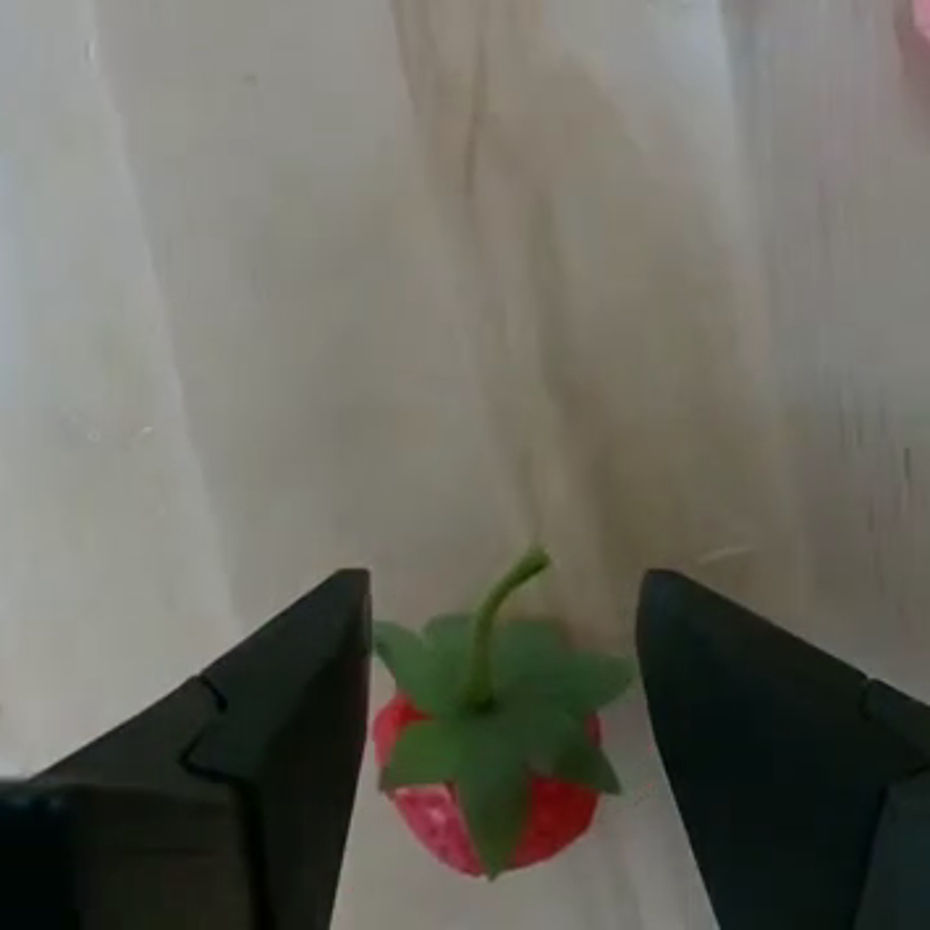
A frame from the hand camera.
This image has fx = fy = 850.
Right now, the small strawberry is 2.4cm from the gripper tips.
